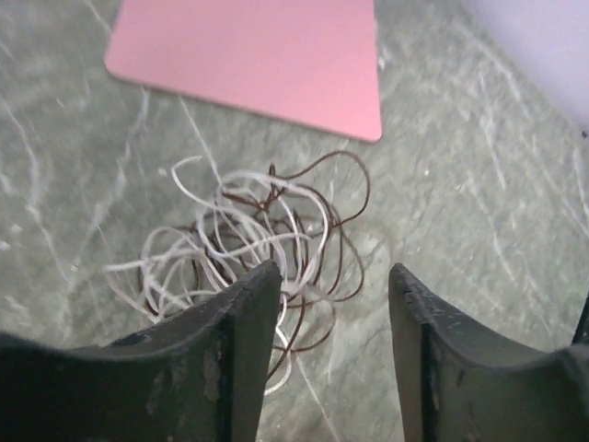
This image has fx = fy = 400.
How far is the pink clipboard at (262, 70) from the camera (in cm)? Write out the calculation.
Real size ~ 22.7 cm
Endpoints: (109, 70), (376, 70)
Size in pixels = 376 - 109 = 267 px
Depth = focal length * real size / size in pixels = 400 * 22.7 / 267 = 34.0 cm
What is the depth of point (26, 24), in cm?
26.1
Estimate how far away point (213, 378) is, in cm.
7.7
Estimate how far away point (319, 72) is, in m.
0.35
